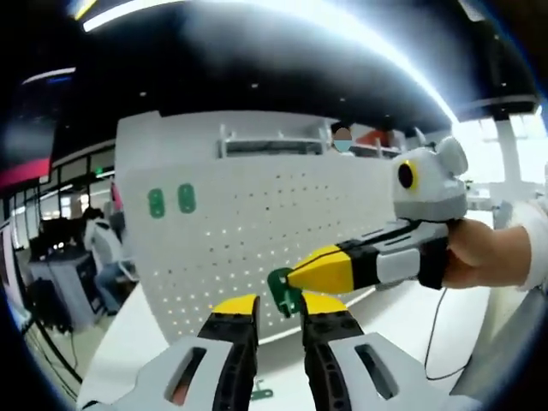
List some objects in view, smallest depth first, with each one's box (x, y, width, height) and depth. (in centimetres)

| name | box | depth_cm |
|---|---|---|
| green oval plastic piece | [267, 268, 34, 50] | 12.5 |
| green oval plastic piece | [147, 188, 18, 31] | 23.7 |
| green oval plastic piece | [178, 183, 18, 31] | 25.6 |
| white pegboard | [117, 156, 277, 187] | 26.8 |

